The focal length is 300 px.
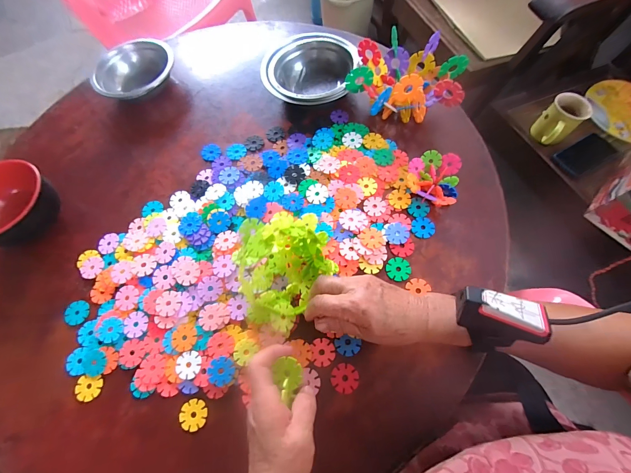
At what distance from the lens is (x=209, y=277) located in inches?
15.39

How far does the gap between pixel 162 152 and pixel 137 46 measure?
21.4 centimetres

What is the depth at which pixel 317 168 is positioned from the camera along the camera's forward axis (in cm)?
45.1

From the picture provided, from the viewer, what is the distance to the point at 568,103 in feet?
2.075

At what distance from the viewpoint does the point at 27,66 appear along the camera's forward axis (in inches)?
52.44

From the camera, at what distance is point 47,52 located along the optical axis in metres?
1.335

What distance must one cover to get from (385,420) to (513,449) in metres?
0.132

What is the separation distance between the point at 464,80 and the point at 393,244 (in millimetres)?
704

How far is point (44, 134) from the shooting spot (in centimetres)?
52.0

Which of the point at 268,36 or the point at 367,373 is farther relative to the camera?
the point at 268,36

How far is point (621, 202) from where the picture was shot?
0.540 metres

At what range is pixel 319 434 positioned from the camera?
326 mm

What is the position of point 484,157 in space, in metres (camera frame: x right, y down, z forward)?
(0.252, -0.117, 0.442)

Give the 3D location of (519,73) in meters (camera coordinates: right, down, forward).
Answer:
(0.532, -0.426, 0.776)

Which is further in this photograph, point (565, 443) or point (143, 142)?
point (143, 142)

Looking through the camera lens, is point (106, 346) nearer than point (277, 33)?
Yes

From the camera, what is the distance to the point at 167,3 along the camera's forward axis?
94.6 centimetres

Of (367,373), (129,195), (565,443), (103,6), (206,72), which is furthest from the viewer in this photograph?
(103,6)

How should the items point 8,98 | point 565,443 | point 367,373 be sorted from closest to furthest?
point 565,443 < point 367,373 < point 8,98

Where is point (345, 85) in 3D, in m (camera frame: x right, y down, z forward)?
(0.045, -0.230, 0.453)

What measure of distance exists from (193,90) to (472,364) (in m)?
0.614

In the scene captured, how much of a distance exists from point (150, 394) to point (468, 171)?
512 millimetres

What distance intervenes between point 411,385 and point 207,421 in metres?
0.238
